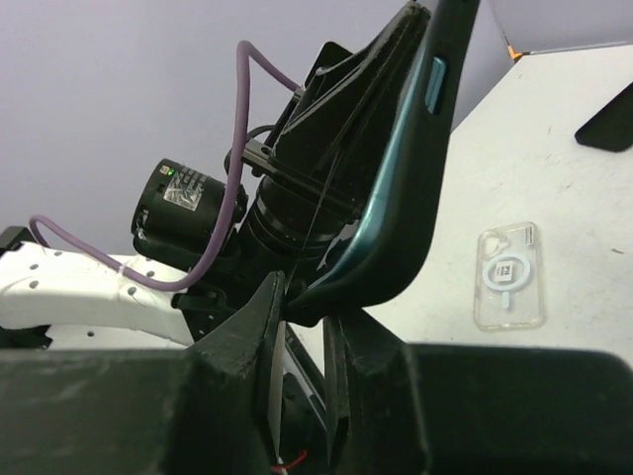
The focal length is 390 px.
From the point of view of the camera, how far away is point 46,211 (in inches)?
22.42

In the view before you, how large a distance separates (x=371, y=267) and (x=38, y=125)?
2.027ft

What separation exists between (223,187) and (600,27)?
2.390ft

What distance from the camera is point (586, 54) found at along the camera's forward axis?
65.2 cm

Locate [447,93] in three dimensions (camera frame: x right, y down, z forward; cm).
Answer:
(3.2, -3.4, 9.4)

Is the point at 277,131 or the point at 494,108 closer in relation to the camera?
the point at 277,131

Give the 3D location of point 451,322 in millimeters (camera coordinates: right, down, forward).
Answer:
(173, 108, 489)

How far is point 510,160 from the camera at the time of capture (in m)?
0.60

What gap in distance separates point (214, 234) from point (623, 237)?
17.15 inches

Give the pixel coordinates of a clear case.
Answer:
[507,276]

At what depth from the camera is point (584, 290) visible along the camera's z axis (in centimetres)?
40.9

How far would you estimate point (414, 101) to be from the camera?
0.09 meters

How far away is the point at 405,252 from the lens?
84mm

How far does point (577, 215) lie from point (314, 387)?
41.6cm

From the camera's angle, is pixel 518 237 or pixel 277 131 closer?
pixel 277 131

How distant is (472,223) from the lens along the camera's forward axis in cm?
57.4

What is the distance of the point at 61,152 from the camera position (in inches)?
21.84

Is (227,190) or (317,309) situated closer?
(317,309)
